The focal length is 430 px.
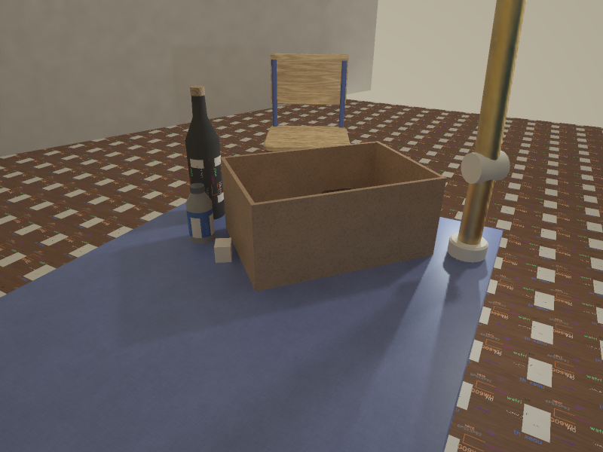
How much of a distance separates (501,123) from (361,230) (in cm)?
30.9

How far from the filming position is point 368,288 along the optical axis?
2.554 feet

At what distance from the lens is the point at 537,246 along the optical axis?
2176 mm

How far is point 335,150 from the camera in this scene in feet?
3.240

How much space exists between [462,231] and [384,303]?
0.247m

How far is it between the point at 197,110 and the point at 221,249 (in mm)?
315

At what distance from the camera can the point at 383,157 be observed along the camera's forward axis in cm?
100.1

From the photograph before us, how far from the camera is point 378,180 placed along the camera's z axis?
104.1 cm

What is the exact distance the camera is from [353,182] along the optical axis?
1043 mm

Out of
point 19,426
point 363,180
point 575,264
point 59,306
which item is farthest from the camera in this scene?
point 575,264

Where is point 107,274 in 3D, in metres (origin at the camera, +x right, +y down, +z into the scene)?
(-0.368, 0.092, 0.811)

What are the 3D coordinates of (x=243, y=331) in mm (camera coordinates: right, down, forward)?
(-92, 167, 673)

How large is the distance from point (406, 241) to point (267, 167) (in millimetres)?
341

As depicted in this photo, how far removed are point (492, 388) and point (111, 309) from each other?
46.93 inches

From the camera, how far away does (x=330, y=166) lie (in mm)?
1002

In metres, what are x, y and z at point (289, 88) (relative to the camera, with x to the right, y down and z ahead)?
(-0.065, -0.762, 2.369)

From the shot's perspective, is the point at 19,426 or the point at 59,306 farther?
the point at 59,306

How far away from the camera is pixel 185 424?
1.717ft

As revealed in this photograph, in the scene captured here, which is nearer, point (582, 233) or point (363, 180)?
point (363, 180)

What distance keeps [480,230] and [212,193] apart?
586 mm

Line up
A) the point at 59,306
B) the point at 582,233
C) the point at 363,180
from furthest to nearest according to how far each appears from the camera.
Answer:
the point at 582,233 → the point at 363,180 → the point at 59,306

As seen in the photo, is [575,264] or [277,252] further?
[575,264]

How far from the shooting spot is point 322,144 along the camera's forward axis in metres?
2.151
